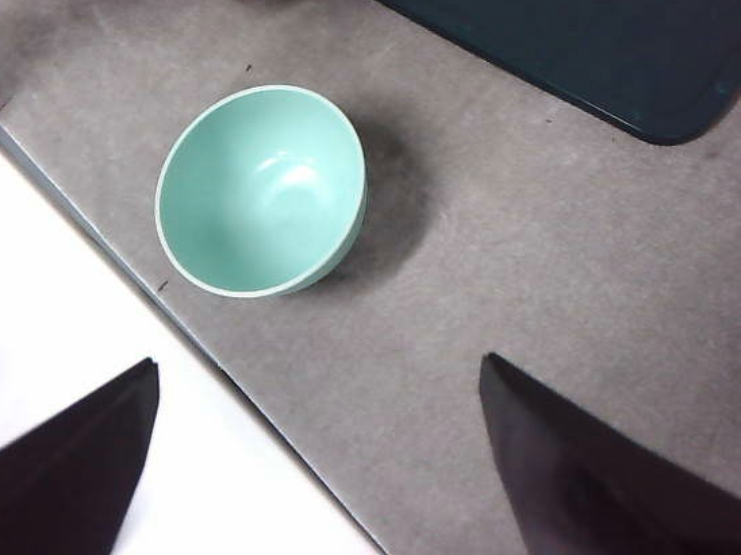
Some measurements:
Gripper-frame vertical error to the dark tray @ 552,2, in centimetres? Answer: 6.7 cm up
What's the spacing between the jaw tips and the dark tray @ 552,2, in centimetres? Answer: 31.1 cm
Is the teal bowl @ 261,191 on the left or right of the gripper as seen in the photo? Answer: left
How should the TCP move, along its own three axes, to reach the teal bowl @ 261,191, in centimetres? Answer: 3.6 cm left / 4.2 cm down / 25.7 cm forward
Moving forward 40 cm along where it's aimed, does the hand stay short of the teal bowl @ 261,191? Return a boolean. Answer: false
